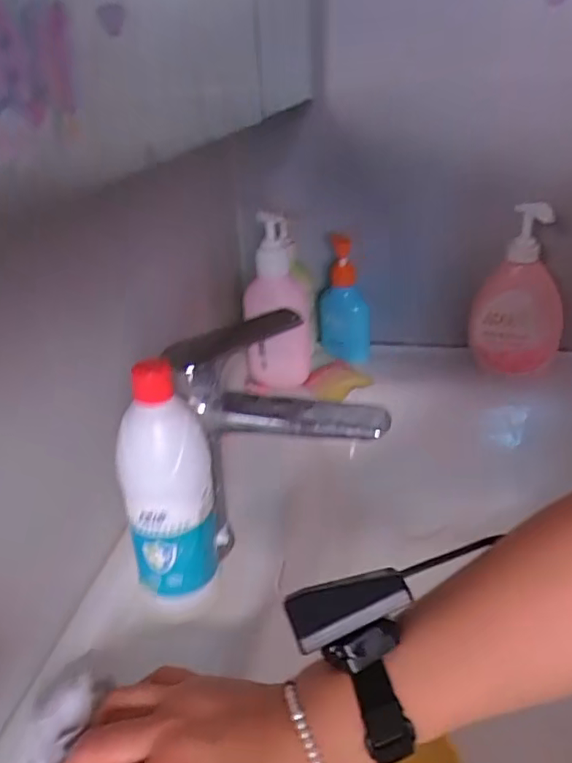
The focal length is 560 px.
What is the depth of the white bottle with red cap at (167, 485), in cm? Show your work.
Opposite edges: (151, 358), (178, 610)
Real span ≈ 17.7 cm
Apparent span = √((178 - 151)² + (610 - 358)²) = 253 px
Distance = focal length × real span / apparent span = 560 × 17.7 / 253 = 39.2 cm
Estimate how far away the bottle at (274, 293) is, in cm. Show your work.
Opposite edges: (270, 212), (285, 391)
Real span ≈ 23.1 cm
Apparent span = √((285 - 270)² + (391 - 212)²) = 180 px
Distance = focal length × real span / apparent span = 560 × 23.1 / 180 = 71.9 cm
